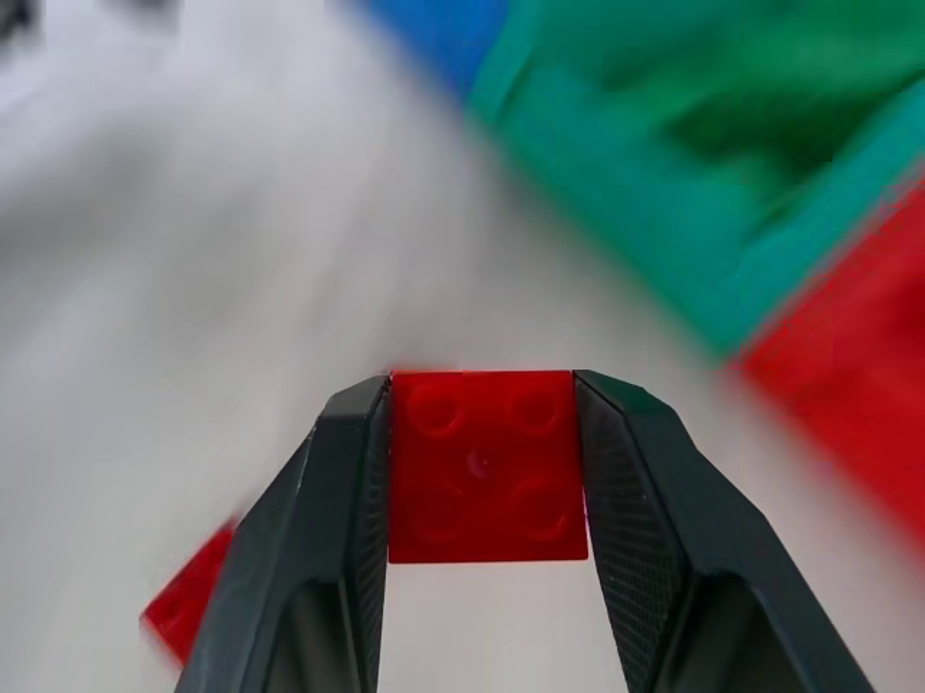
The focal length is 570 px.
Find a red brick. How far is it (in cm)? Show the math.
Position in the image: (489, 465)
Edge pixels: (485, 371), (488, 561)
Apparent size = √((488 − 485)² + (561 − 371)²) = 190 px
True size ≈ 3.0 cm
Distance = focal length × true size / apparent size = 570 × 3.0 / 190 = 9.0 cm
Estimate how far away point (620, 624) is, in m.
0.075
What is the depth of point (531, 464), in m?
0.090
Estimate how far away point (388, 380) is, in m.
0.094
